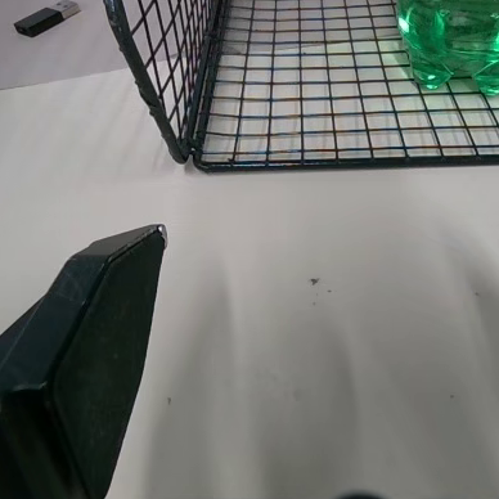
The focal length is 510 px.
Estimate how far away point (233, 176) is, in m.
0.194
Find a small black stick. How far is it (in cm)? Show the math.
Pixel: (46, 18)
Opposite edges: (18, 33), (76, 3)
Size in the image = √((76 - 18)² + (33 - 3)²) = 65 px
Actual size ≈ 3.7 cm
Distance = focal length · actual size / size in the image = 510 · 3.7 / 65 = 29.0 cm
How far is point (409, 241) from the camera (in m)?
0.166
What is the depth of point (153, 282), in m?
0.096
